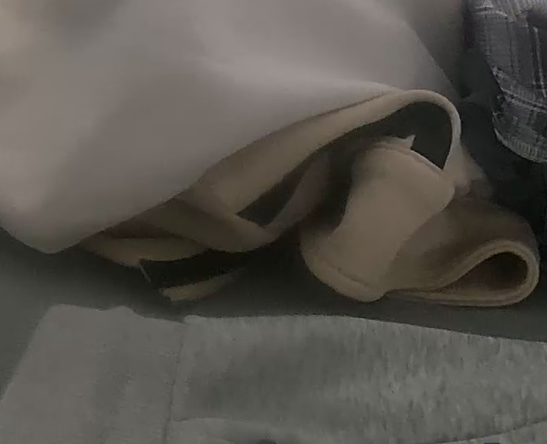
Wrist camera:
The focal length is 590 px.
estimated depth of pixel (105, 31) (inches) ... 9.1
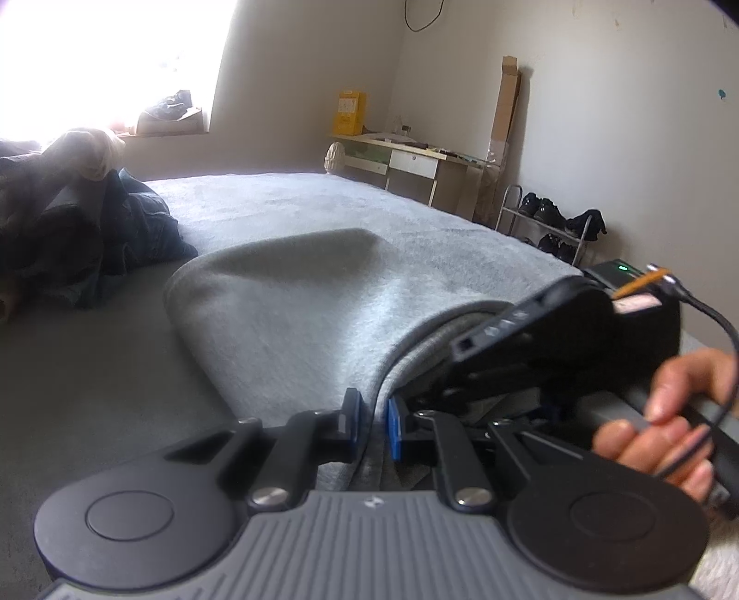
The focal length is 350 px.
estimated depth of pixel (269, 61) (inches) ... 59.8
